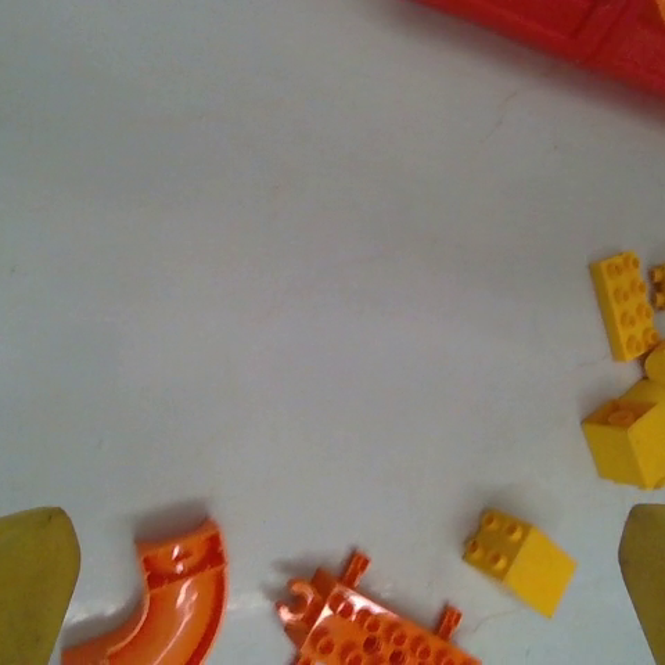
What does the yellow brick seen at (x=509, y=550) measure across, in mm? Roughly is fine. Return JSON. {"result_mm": 31}
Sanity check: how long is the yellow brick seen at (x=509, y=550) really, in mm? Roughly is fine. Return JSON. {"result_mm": 49}
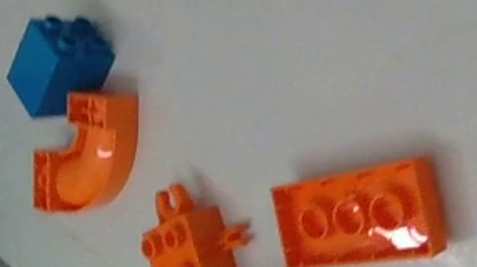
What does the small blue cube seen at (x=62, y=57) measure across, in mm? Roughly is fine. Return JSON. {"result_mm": 48}
